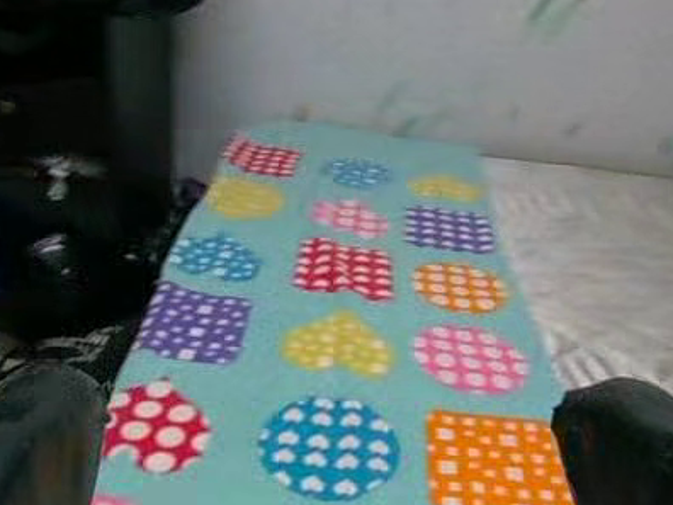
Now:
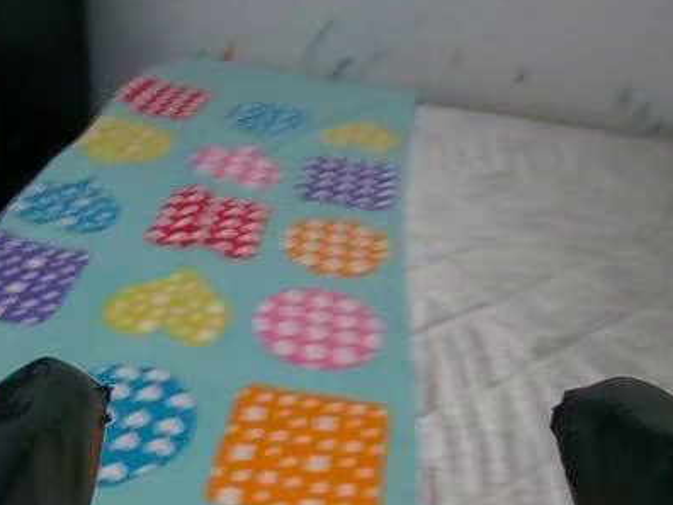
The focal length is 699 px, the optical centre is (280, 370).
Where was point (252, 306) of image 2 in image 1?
[408, 342]
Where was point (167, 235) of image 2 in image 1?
[310, 282]
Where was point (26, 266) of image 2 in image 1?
[198, 312]
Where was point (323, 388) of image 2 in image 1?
[494, 410]
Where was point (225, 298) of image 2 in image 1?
[382, 335]
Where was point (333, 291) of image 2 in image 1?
[471, 326]
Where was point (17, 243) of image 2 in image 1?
[183, 293]
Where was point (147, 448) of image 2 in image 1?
[367, 466]
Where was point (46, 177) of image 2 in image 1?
[188, 233]
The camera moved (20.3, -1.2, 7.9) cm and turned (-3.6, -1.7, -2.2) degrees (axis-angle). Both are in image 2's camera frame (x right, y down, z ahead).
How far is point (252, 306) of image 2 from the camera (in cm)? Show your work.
Same point in image 1: (408, 342)
Lens distortion: small
Corrected for the turn = (408, 342) rotated by (3.6, 1.7, 2.2) degrees = (432, 303)
Disparity in x = 432 − 252 = 180 px
Pixels from centre = 432 − 280 = 152 px
Depth = (focal length × move right − pixels from centre × move ahead) / disparity = (699 × 20.3 − 152 × 7.9) / 180 = (14189.7 − 1200.8) / 180 = 12988.9 / 180 = 72.2 cm
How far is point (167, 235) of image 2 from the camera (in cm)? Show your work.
Same point in image 1: (310, 282)
Lens distortion: small
Corrected for the turn = (310, 282) rotated by (3.6, 1.7, 2.2) degrees = (335, 238)
Disparity in x = 335 − 167 = 168 px
Pixels from centre = 335 − 280 = 55 px
Depth = (focal length × move right − pixels from centre × move ahead) / disparity = (699 × 20.3 − 55 × 7.9) / 168 = (14189.7 − 434.5) / 168 = 13755.2 / 168 = 81.9 cm
